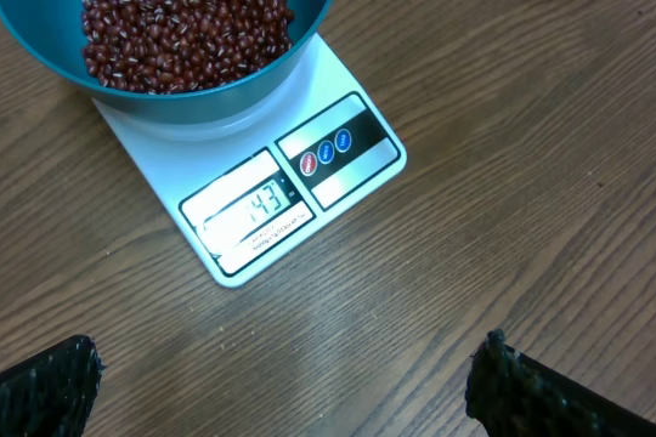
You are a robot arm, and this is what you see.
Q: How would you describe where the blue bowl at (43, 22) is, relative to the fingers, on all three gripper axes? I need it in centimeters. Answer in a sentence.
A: Reaching the blue bowl means the fingers travel 13.0 cm left, 7.5 cm up and 15.8 cm forward.
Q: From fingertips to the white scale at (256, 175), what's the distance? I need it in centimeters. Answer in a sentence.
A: Measured at the fingertips, my distance to the white scale is 16.7 cm.
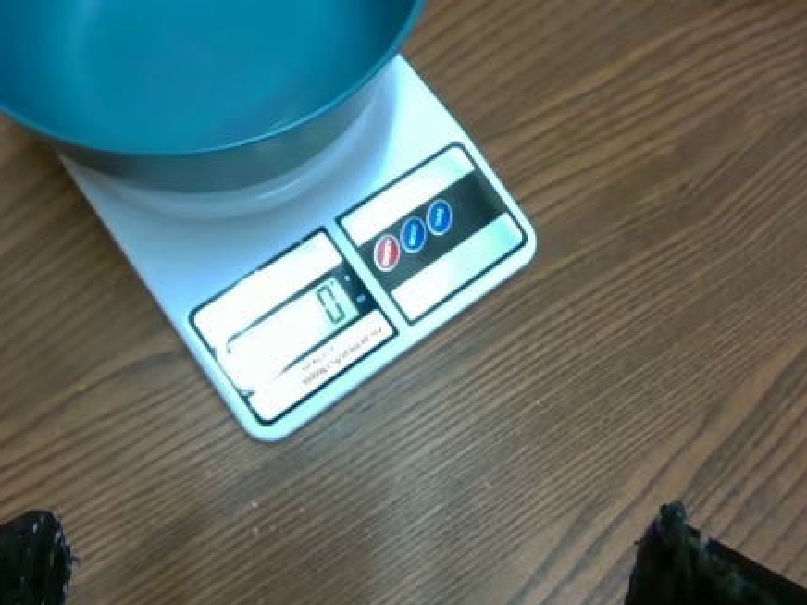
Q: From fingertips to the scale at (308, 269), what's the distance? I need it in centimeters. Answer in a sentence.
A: Measured at the fingertips, my distance to the scale is 16.7 cm.
